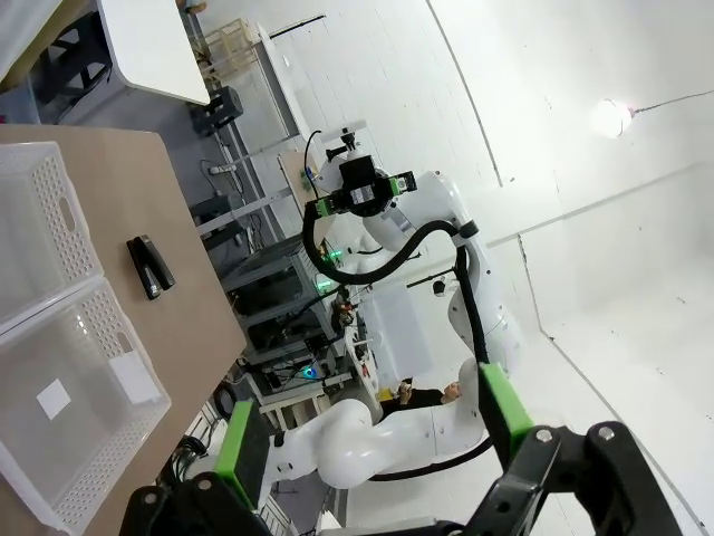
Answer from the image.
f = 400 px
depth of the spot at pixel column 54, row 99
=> 143.5 centimeters
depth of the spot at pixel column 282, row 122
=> 355.5 centimeters
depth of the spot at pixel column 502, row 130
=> 365.5 centimeters
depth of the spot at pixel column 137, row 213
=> 69.5 centimeters
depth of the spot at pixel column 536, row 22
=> 324.9 centimeters
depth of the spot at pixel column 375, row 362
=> 279.3 centimeters
